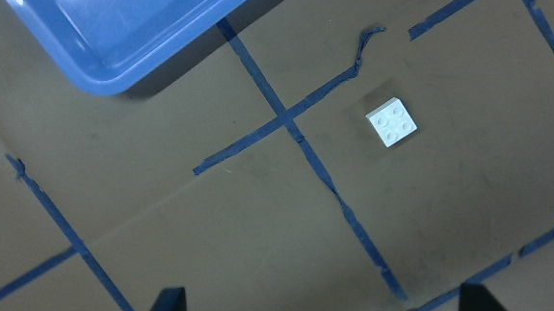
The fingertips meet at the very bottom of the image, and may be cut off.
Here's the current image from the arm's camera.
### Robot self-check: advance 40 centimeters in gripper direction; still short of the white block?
No.

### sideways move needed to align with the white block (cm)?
About 8.0 centimeters right.

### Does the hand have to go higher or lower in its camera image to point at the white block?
Up, in its own frame.

